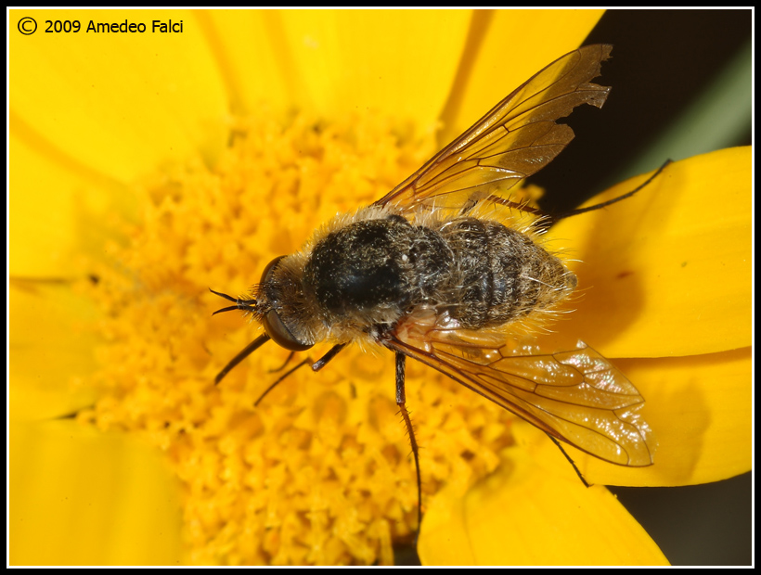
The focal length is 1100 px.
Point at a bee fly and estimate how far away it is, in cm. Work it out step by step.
Position in the image: (462, 278)
Edges: (362, 208), (651, 438)
Apparent size = √((651 - 362)² + (438 - 208)²) = 369 px
Real size ≈ 1.0 cm
Distance = focal length · real size / apparent size = 1100 · 1.0 / 369 = 3.0 cm
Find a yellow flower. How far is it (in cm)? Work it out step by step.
Position in the image: (244, 200)
Edges: (10, 245), (745, 378)
Apparent size = √((745 - 10)² + (378 - 245)²) = 747 px
Real size ≈ 2.3 cm
Distance = focal length · real size / apparent size = 1100 · 2.3 / 747 = 3.4 cm
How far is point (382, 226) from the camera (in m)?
0.030
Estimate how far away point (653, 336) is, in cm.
3.2
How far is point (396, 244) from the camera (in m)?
0.029
